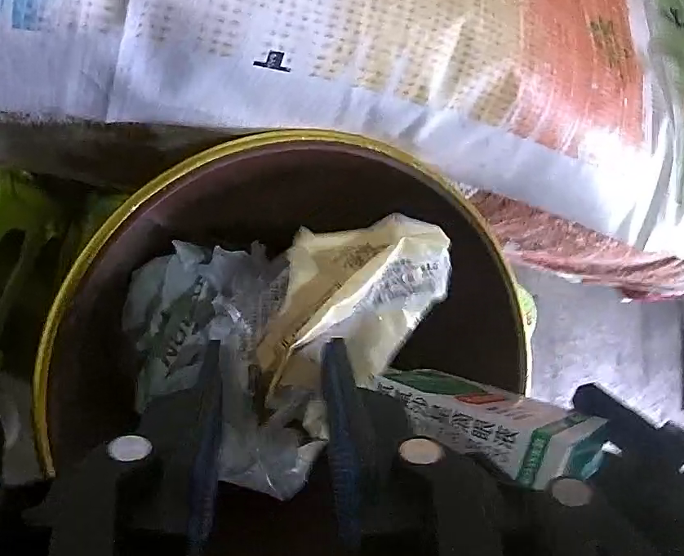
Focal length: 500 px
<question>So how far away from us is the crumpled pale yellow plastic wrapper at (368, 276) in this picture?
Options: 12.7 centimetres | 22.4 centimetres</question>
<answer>12.7 centimetres</answer>
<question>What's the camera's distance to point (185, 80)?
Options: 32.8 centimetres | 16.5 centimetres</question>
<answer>16.5 centimetres</answer>
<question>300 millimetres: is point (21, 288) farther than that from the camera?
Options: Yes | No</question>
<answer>Yes</answer>
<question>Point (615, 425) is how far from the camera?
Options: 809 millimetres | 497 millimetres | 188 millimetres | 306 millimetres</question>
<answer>188 millimetres</answer>
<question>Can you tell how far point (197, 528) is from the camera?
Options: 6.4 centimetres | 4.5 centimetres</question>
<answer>6.4 centimetres</answer>
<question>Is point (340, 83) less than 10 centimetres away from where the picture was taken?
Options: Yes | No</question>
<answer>No</answer>
